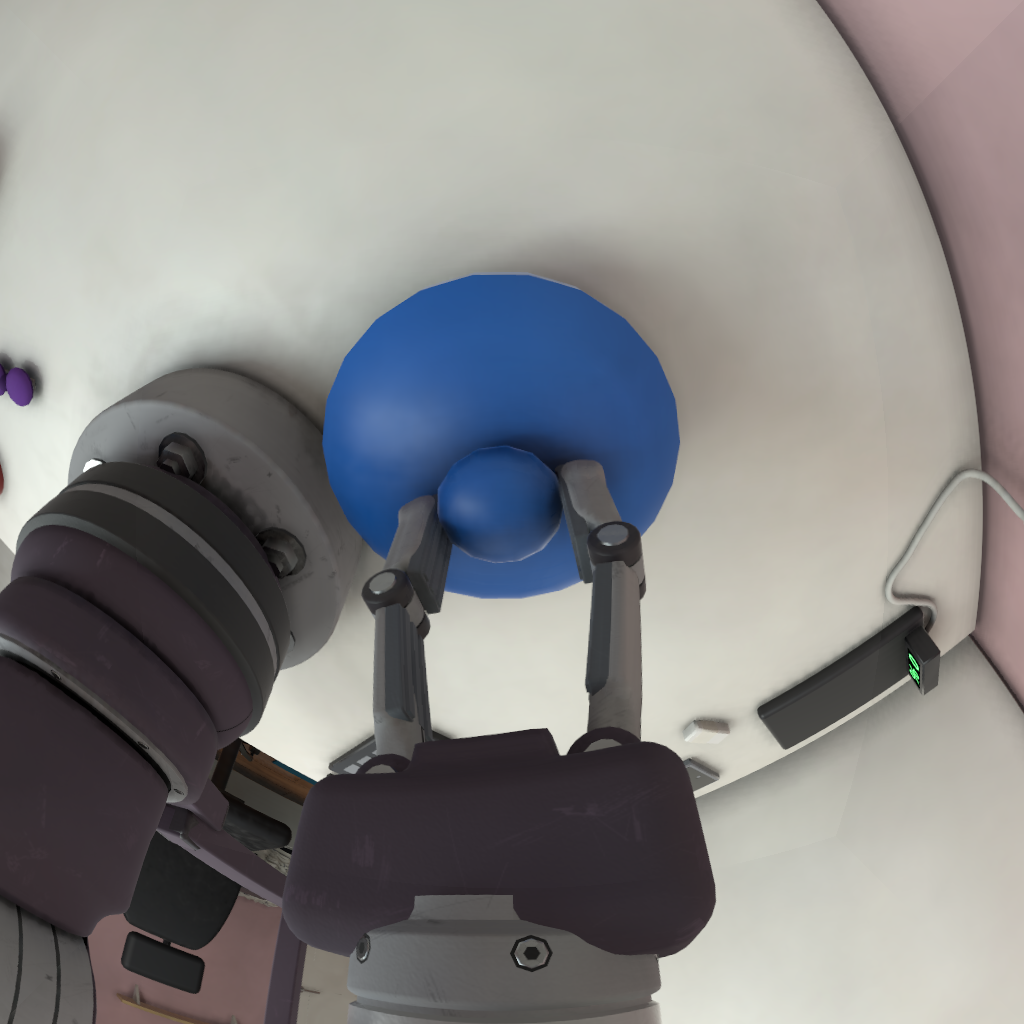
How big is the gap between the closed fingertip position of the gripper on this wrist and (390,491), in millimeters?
40

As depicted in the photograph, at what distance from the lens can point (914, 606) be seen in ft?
0.971

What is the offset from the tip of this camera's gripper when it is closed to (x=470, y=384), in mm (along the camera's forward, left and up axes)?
(-2, 9, 40)

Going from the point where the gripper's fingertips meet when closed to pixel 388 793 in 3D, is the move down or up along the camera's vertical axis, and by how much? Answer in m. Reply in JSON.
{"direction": "down", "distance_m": 0.032}

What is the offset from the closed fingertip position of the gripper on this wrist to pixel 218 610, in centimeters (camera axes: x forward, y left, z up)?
(1.0, 9.7, -2.8)

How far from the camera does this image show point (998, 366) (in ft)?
0.556

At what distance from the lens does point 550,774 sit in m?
0.052

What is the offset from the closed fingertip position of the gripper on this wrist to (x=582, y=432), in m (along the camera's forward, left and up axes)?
(0.006, -0.023, 0.028)

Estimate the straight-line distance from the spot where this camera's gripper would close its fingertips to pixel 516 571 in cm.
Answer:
3.7

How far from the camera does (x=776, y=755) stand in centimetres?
41.1

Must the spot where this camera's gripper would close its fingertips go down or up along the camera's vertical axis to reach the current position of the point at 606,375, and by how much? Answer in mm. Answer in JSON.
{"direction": "up", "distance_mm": 43}

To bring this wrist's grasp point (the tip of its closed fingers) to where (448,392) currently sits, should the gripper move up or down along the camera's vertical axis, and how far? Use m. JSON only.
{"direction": "up", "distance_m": 0.038}

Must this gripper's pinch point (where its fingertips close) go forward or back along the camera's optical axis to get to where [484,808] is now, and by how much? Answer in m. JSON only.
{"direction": "back", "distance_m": 0.080}

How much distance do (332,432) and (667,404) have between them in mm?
108

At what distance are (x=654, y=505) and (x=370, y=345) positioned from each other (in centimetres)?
10.7

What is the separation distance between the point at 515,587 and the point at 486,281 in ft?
0.334

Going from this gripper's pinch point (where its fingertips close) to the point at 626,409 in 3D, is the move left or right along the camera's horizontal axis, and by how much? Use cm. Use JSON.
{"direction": "right", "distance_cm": 3.5}

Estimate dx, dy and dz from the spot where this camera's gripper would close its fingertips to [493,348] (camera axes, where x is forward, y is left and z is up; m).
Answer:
(-0.006, 0.003, 0.049)

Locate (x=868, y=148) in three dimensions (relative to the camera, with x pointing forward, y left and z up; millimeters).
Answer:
(136, -170, 174)

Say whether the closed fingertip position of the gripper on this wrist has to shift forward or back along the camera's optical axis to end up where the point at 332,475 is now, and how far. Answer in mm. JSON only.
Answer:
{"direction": "forward", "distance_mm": 27}
